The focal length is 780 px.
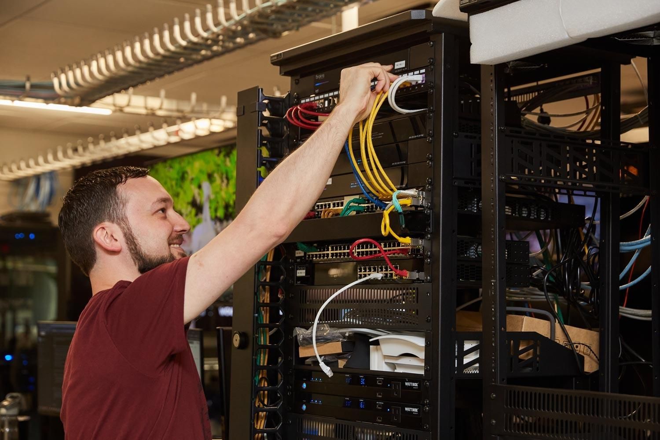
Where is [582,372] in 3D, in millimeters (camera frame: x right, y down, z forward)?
(484, 293, 1502)

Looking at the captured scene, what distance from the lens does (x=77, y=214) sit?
57.2 inches

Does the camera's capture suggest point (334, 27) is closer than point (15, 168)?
Yes

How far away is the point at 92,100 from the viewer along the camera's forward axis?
4.27m

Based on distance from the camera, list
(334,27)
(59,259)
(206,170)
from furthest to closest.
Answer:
(206,170) > (59,259) > (334,27)

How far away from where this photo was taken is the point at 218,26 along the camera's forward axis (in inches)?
123

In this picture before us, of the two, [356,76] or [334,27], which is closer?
[356,76]

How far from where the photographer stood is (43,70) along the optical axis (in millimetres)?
5000

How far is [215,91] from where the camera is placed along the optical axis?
5.41 m

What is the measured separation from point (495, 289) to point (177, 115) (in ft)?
13.4

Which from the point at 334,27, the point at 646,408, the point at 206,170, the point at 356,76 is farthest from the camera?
the point at 206,170

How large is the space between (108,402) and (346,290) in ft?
1.66

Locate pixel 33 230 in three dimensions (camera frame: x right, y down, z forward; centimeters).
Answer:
(-217, 8, 574)

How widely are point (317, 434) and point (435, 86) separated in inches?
29.0

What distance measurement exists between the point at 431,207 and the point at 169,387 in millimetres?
549

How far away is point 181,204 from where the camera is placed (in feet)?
23.4

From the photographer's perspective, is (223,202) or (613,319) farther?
(223,202)

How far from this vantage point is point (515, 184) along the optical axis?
1356 millimetres

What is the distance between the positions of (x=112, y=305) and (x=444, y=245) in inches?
22.5

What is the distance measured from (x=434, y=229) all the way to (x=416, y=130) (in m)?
0.20

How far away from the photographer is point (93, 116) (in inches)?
239

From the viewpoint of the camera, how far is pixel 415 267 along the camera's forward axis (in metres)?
1.42

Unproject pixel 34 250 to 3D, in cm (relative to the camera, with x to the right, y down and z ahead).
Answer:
(-215, 22, 570)
